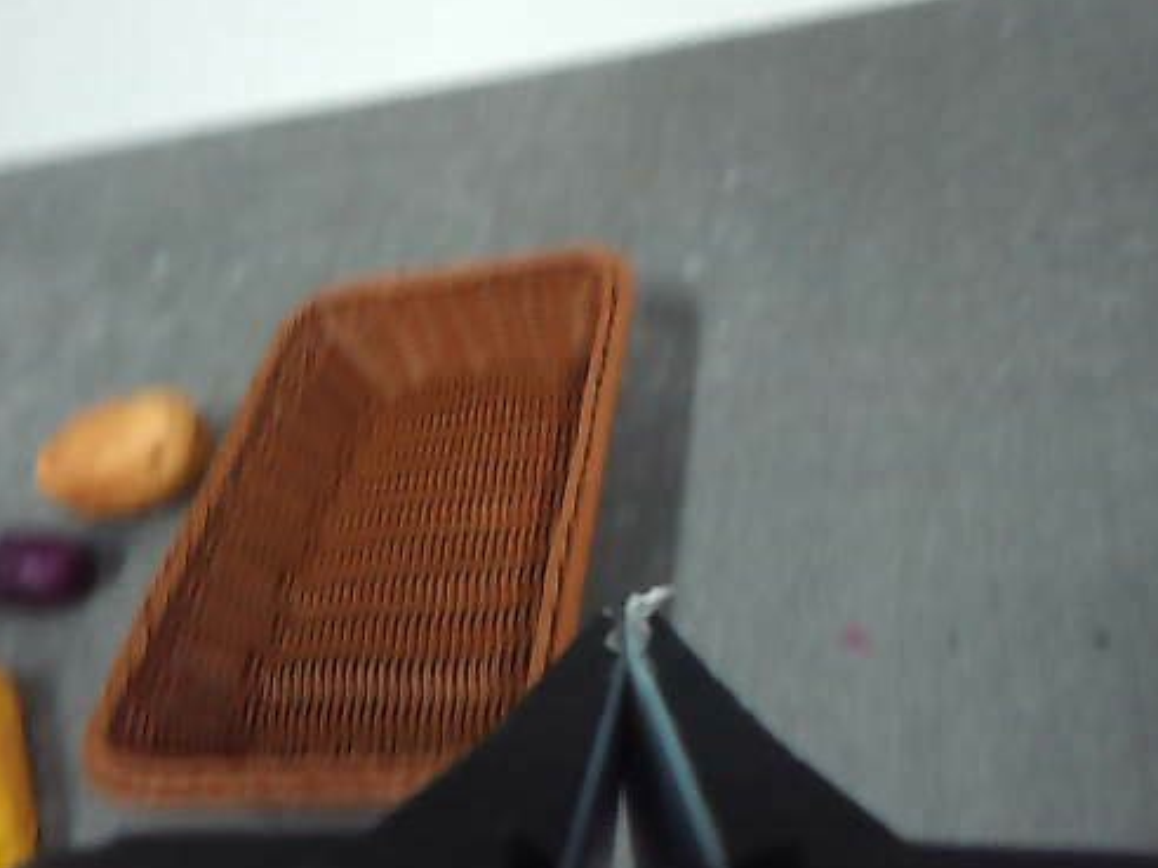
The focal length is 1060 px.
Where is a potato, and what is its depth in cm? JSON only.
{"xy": [128, 455], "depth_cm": 55.2}
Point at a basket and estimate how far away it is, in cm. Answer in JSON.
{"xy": [368, 586], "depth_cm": 49.4}
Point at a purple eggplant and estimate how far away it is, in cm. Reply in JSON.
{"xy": [22, 568], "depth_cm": 52.4}
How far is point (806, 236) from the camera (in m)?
0.59
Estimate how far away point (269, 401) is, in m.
0.51
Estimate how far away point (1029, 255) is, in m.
0.53
